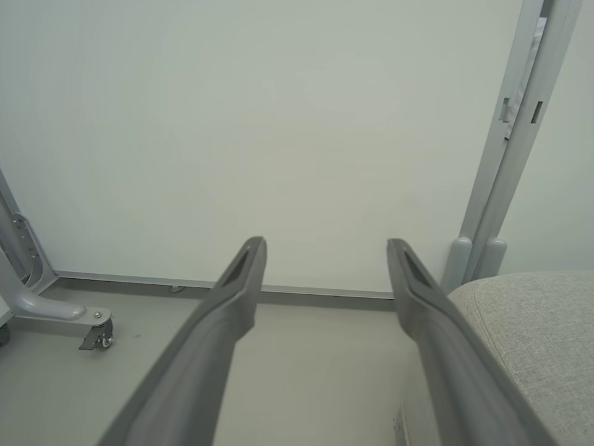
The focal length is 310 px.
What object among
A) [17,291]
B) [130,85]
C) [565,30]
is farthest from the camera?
[17,291]

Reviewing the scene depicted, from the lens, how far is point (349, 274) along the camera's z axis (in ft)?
2.080

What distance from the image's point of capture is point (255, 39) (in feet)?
1.439

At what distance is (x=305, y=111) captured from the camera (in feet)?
1.585

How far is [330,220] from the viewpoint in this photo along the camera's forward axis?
57.5 centimetres

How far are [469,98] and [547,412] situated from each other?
41.7 centimetres

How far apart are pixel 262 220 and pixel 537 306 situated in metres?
0.445

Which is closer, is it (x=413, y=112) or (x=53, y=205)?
(x=413, y=112)

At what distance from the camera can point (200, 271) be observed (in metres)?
0.674

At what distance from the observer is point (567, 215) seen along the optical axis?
506mm

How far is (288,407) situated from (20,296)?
555 millimetres

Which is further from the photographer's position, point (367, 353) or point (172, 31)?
point (367, 353)

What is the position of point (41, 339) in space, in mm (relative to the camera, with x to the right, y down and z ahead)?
(-532, 243, 643)

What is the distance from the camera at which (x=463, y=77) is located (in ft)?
1.413

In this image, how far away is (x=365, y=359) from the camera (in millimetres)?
591

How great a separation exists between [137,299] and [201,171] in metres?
0.393

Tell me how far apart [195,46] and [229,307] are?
0.483 metres

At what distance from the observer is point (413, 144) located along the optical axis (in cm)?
48.8

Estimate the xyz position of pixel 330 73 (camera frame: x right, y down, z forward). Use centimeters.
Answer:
(5.1, -22.4, 45.1)

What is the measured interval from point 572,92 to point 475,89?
144 mm

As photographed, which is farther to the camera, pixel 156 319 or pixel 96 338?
pixel 156 319

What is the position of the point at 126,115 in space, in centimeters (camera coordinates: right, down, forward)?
(-28.5, -18.0, 51.9)

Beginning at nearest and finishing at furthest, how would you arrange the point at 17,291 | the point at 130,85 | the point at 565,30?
the point at 565,30 < the point at 130,85 < the point at 17,291
